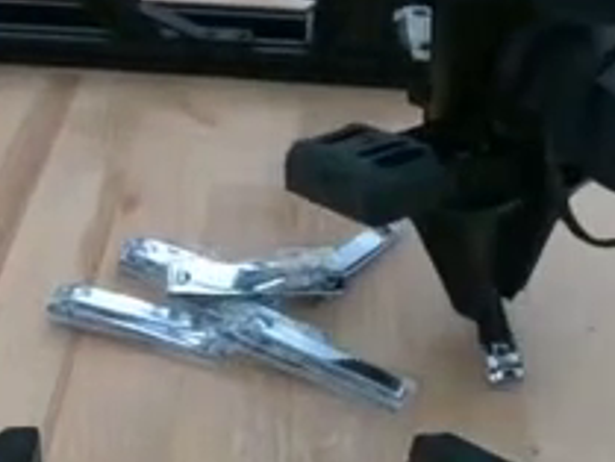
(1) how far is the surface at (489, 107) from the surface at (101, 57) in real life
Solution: It's about 12.5 in.
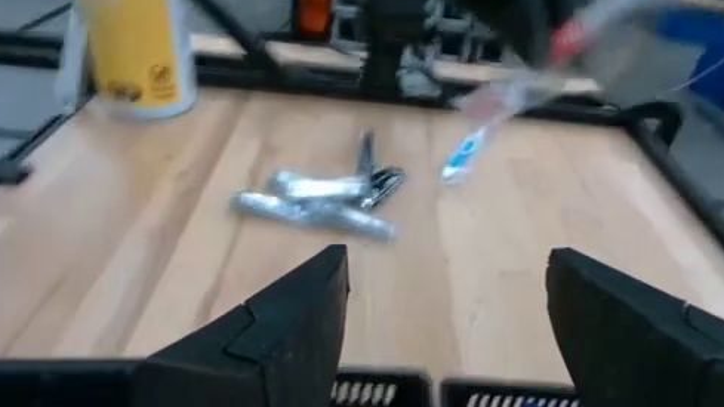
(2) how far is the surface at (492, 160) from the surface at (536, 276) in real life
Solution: It's about 7.3 in.
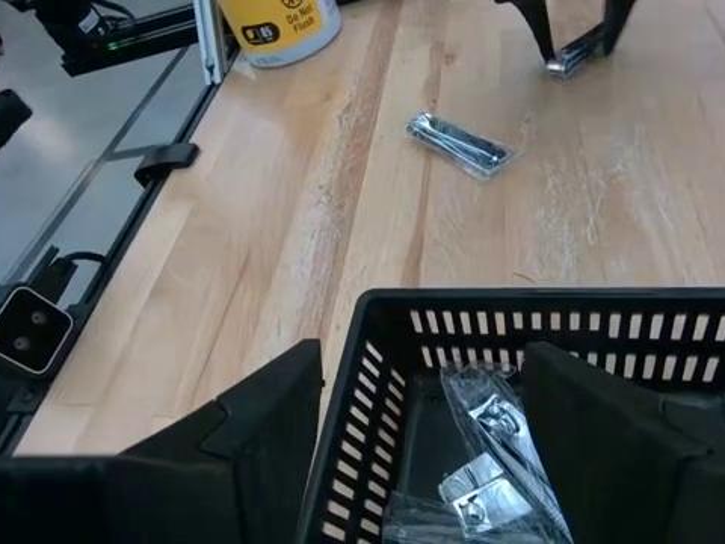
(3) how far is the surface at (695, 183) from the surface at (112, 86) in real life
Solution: It's about 119.5 in.
